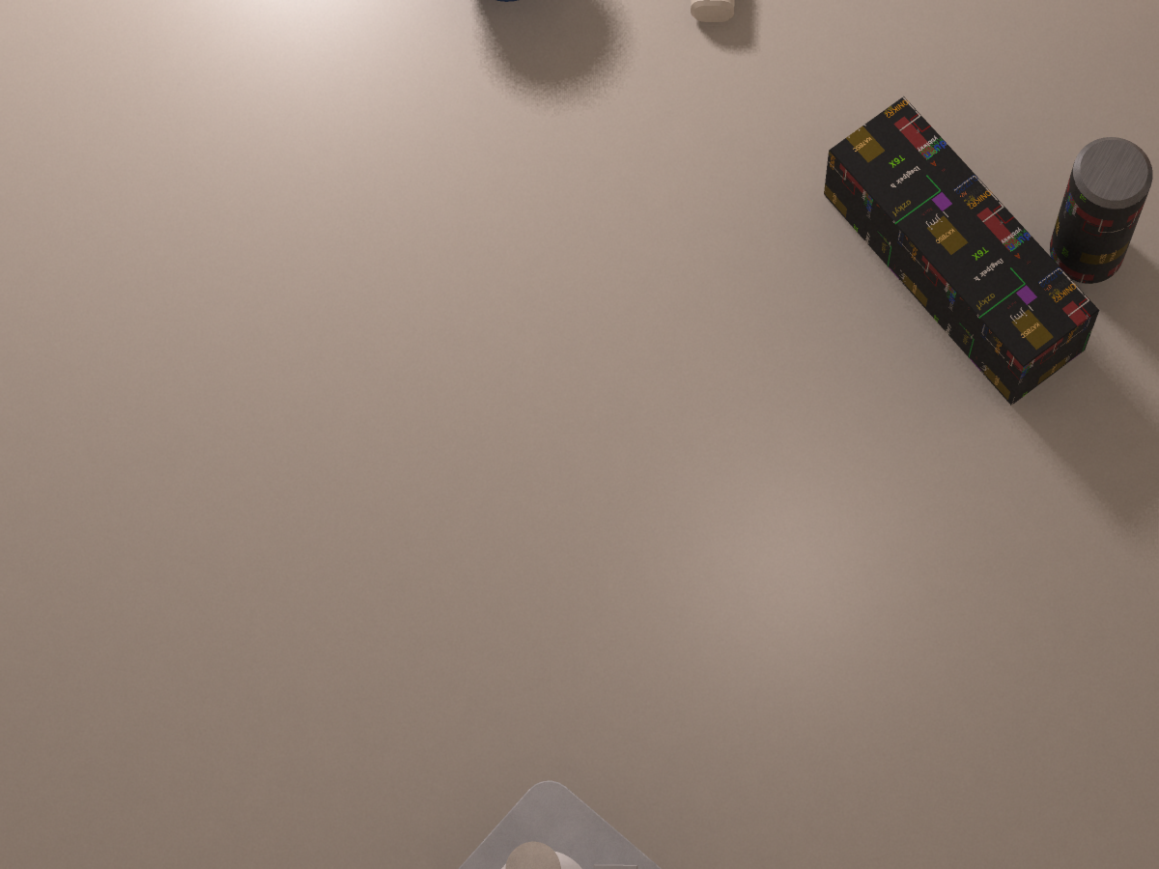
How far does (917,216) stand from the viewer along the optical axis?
1.894 metres

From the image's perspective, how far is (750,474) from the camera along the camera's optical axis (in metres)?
1.911

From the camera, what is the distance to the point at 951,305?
1.898 m

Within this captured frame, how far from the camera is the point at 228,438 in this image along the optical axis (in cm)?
193.4

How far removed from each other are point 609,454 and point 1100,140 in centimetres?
39.8

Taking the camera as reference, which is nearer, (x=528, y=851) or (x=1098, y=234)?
(x=528, y=851)

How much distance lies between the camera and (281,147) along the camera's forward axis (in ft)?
6.601

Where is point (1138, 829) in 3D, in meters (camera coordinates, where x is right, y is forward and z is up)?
(0.369, 1.816, -0.261)

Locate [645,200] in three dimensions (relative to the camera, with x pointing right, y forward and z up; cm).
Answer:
(4.8, 198.7, 16.9)

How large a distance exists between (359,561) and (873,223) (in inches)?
16.94

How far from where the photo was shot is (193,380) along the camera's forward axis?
1.950 m

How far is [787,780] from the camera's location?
1.835 meters

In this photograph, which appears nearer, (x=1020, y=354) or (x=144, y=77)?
(x=1020, y=354)

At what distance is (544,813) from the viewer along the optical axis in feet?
5.696

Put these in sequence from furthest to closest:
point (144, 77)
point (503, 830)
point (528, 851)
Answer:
point (144, 77) > point (503, 830) > point (528, 851)

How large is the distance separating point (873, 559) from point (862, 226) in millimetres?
243

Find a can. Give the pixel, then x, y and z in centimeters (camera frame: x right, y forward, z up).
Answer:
[1100,209], at (34.8, 183.4, 15.1)

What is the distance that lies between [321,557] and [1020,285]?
515 millimetres
